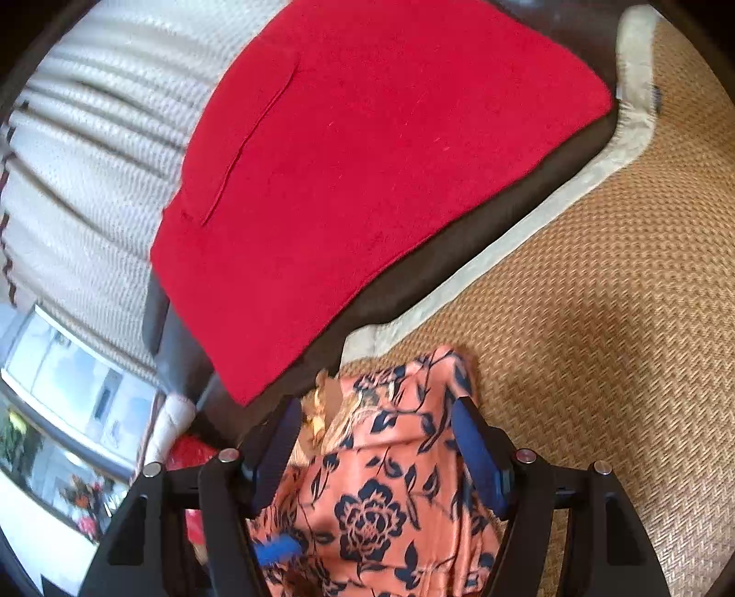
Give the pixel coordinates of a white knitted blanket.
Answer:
[93, 160]

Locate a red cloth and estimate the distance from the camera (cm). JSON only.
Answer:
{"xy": [367, 160], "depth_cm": 32.2}

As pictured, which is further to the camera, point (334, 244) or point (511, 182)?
point (334, 244)

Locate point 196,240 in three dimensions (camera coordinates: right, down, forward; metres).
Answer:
(-0.362, -0.168, 0.489)

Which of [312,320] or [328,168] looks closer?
[328,168]

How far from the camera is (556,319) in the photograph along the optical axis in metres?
0.17

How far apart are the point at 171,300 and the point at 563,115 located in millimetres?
834

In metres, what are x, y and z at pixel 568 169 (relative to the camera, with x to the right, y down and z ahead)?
(0.208, -0.162, 0.216)

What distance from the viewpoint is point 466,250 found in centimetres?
31.3

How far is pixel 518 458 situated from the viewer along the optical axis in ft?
0.22

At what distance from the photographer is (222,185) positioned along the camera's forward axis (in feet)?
1.38

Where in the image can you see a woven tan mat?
(596, 321)

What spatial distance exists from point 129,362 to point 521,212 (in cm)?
166.2

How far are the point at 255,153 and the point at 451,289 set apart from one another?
1.237 ft

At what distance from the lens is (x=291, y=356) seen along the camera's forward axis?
19.06 inches

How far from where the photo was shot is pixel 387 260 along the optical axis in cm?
35.9

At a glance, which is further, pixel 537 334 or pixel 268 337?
pixel 268 337

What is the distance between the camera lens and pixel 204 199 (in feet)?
1.48

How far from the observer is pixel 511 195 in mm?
269

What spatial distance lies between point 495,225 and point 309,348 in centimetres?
34.0
